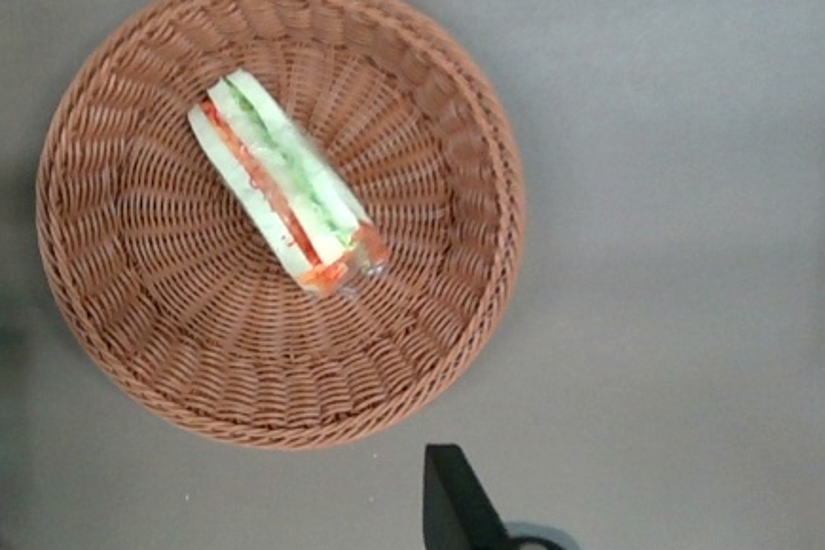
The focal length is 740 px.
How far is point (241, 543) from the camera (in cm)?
54.4
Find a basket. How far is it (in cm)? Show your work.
Position in the image: (171, 291)
Edges: (65, 317), (497, 101)
Size in the image = √((497 - 65)² + (317 - 101)²) = 483 px
Actual size ≈ 29.3 cm
Depth = focal length · actual size / size in the image = 740 · 29.3 / 483 = 44.9 cm
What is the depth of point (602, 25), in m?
0.473
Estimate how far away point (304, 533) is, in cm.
54.2
